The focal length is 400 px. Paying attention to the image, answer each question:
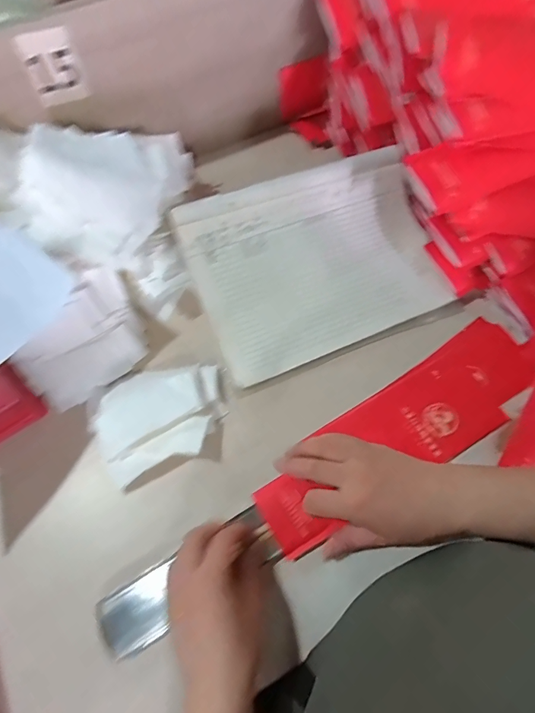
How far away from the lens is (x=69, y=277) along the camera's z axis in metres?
0.418

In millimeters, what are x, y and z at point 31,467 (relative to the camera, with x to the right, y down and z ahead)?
(-261, 123, 449)

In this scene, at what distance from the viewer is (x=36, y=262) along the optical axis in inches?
15.93

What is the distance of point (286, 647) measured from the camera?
358mm

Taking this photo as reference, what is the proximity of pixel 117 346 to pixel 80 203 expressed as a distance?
151 mm

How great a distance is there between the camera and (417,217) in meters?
0.503

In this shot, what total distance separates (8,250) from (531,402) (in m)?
0.564

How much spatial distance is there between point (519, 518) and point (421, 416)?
140 millimetres

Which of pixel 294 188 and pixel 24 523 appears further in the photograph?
pixel 294 188

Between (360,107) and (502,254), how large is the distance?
0.255m

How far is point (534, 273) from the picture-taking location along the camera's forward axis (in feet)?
1.483

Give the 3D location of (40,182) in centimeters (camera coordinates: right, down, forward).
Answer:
(-21.7, -16.6, 38.6)

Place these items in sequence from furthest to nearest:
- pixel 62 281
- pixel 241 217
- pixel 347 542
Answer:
pixel 241 217 > pixel 62 281 > pixel 347 542

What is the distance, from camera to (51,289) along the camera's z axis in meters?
0.410

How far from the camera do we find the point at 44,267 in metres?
0.407

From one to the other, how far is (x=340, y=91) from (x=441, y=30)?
0.131 metres

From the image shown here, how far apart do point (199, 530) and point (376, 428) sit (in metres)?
0.205

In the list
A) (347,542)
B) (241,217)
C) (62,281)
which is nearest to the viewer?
(347,542)

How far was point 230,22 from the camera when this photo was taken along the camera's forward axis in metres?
0.565

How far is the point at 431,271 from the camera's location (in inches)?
19.86

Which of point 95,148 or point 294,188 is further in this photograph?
point 294,188

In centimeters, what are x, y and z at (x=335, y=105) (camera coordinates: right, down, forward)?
(9.1, -33.6, 53.5)

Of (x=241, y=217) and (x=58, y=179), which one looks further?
(x=241, y=217)
